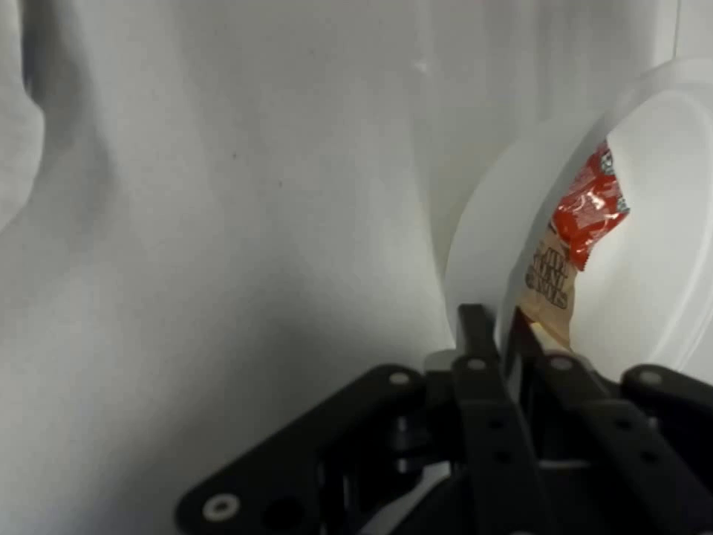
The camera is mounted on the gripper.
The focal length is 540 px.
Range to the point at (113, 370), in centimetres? 14.8
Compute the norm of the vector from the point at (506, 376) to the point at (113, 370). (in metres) 0.103
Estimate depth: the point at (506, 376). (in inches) 5.4
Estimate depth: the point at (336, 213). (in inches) 7.1
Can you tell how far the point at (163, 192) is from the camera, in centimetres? 14.3
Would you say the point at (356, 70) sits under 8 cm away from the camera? No.
